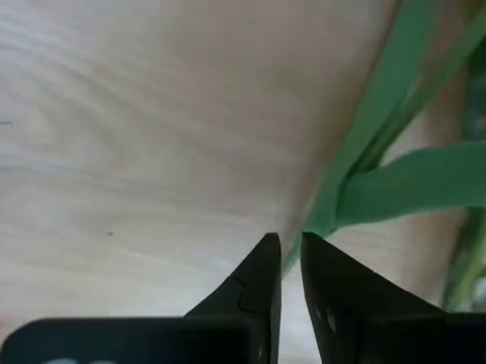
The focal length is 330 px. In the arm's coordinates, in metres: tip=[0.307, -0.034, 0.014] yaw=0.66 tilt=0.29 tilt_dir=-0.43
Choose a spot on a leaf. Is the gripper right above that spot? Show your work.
Leaf: pixel (476, 173)
Spot straight below the gripper: (277, 206)
Offset right in the image ≈ 0.039 m
Offset up in the image ≈ 0.037 m
Image right, in the arm's axes = (cos(yaw), sin(yaw)) = (cos(0.66), sin(0.66)) = (0.790, 0.613)
Image up, in the arm's axes = (-sin(yaw), cos(yaw)) = (-0.613, 0.790)
Move = offset right × image right + offset up × image up = 0.039 × (0.790, 0.613) + 0.037 × (-0.613, 0.790) = (0.008, 0.053) m
Target = tip + move = (0.307, -0.034) + (0.008, 0.053) = (0.315, 0.019) m
Length of the move = √(0.008² + 0.053²) = 0.054 m
Lined up (within 0.02 m)? 0.054 ≥ 0.02, so no
